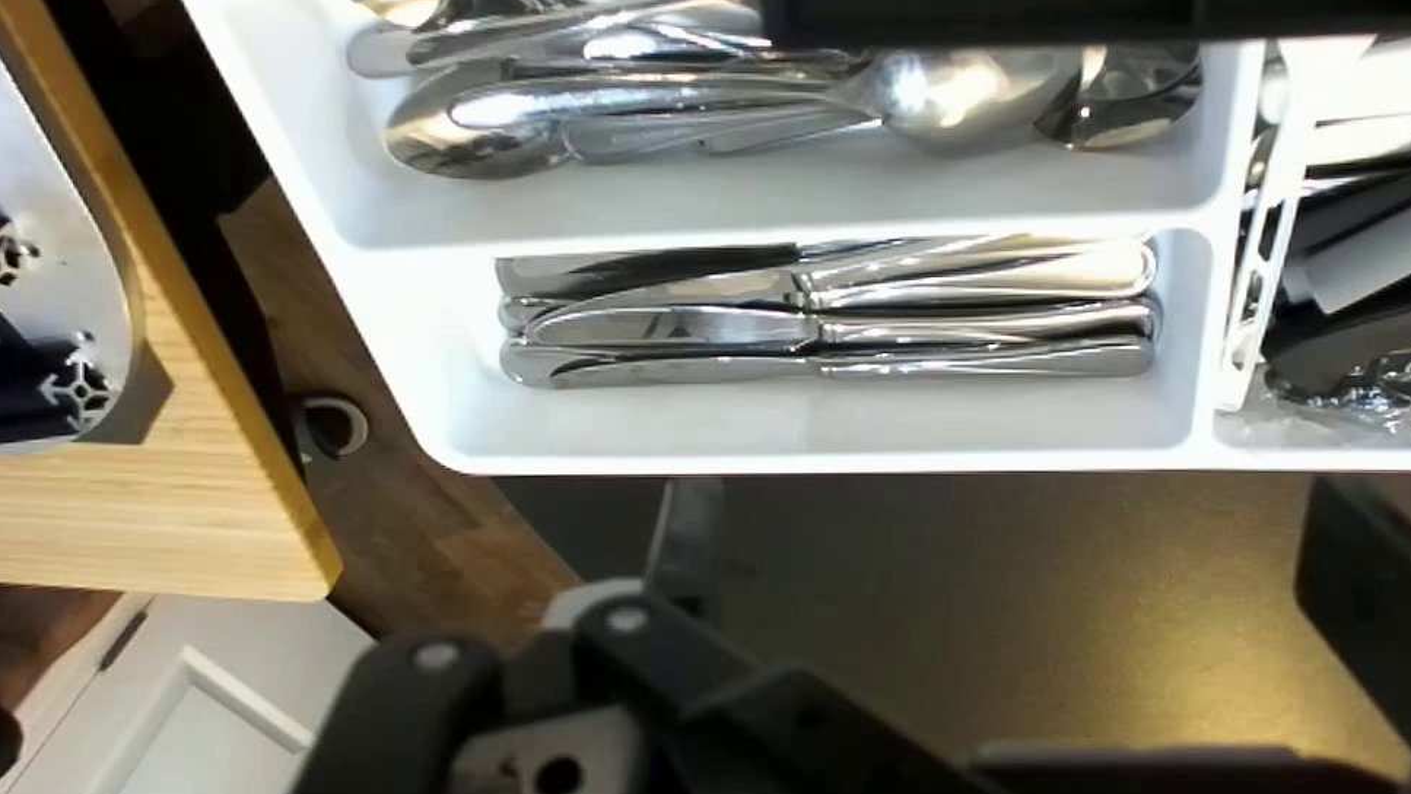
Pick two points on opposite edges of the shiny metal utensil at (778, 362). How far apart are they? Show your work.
Physical span ≈ 24.0 cm
Edges: (502, 366), (1151, 357)
Span in the image = √((1151 - 502)² + (366 - 357)²) = 649 px
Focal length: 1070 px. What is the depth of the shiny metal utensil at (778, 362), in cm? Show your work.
Depth = focal length · physical span / span in the image = 1070 · 24.0 / 649 = 39.6 cm
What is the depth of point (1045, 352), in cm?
37.3
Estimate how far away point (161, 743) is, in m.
1.63
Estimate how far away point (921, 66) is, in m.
0.31
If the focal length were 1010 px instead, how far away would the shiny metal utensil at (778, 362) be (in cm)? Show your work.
Depth = focal length · physical span / span in the image = 1010 · 24.0 / 649 = 37.3 cm
